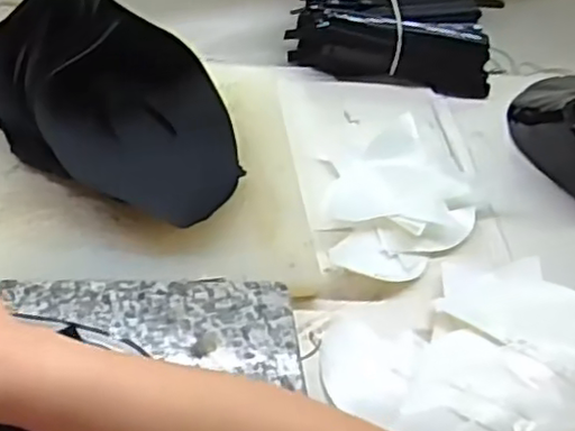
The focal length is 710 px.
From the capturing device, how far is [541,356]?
1.718ft

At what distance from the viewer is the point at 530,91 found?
0.80 meters

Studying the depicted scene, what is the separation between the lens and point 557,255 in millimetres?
648

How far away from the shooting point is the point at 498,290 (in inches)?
22.81

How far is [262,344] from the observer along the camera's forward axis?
50.8 centimetres

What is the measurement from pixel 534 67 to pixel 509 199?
0.30 metres

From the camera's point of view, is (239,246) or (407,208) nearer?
(239,246)

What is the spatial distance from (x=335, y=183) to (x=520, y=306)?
0.19 meters

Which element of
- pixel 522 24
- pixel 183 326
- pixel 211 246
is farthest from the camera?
pixel 522 24

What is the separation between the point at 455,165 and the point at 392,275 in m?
0.18

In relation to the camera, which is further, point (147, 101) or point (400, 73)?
point (400, 73)

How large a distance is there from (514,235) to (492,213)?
2.8 centimetres

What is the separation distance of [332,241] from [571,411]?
219mm

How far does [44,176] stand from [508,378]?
38.4 cm

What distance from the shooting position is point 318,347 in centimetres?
54.5

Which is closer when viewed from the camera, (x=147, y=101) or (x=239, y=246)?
(x=239, y=246)

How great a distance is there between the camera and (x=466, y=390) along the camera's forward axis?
509 millimetres

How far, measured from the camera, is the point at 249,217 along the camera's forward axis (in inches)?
23.22

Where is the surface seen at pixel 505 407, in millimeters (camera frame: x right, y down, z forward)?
(142, 126, 505)

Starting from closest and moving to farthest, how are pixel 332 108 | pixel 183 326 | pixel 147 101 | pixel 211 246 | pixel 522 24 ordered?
pixel 183 326 < pixel 211 246 < pixel 147 101 < pixel 332 108 < pixel 522 24

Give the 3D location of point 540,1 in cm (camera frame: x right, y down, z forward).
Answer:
(29.7, -25.5, 87.0)

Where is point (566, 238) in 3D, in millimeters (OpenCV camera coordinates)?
(244, 19, 670)

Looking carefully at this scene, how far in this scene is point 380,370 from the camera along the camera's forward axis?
20.93 inches
